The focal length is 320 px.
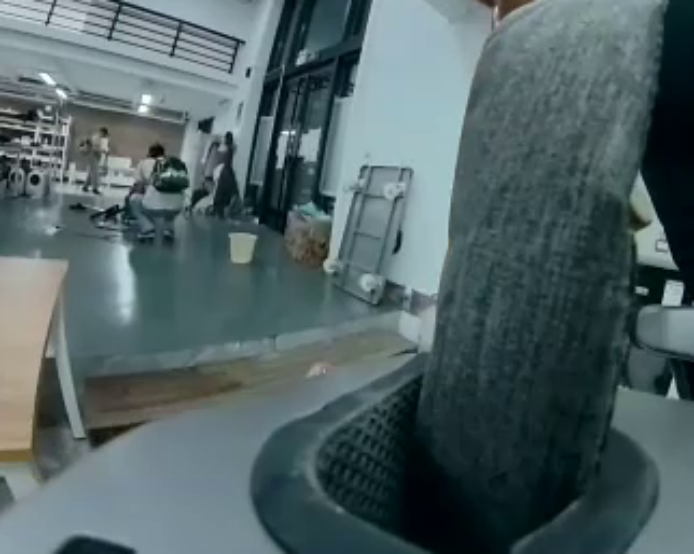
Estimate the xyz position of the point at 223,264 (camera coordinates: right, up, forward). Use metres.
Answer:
(-1.145, 0.094, 3.091)

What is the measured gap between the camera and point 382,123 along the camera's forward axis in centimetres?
260.0

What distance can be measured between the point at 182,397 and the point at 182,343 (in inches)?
13.88

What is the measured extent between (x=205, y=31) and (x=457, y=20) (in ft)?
16.062

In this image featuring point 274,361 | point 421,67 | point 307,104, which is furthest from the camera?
point 307,104

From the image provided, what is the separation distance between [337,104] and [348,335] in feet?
9.136

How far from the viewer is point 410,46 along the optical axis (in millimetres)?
2286

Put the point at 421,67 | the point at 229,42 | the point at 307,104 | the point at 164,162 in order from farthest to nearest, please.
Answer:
the point at 229,42, the point at 307,104, the point at 164,162, the point at 421,67

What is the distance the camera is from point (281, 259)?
3490 mm

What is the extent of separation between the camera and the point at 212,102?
5384mm

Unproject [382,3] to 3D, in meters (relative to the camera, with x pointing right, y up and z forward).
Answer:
(0.200, 2.685, 2.520)

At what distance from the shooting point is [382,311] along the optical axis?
2458mm

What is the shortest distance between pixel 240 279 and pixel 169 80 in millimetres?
4276

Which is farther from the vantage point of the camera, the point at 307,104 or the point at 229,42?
the point at 229,42

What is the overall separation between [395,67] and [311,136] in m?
1.790

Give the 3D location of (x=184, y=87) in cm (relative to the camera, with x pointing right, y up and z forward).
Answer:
(-295.7, 302.0, 494.2)

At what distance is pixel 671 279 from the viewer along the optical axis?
0.795 meters

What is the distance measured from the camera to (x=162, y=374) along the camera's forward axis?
1.583 m

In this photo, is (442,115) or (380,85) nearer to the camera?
(442,115)

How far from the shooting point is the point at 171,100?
496.9cm

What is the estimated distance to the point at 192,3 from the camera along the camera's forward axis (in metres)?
4.304

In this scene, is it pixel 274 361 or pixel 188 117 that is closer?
pixel 274 361

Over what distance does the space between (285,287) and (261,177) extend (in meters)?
2.930
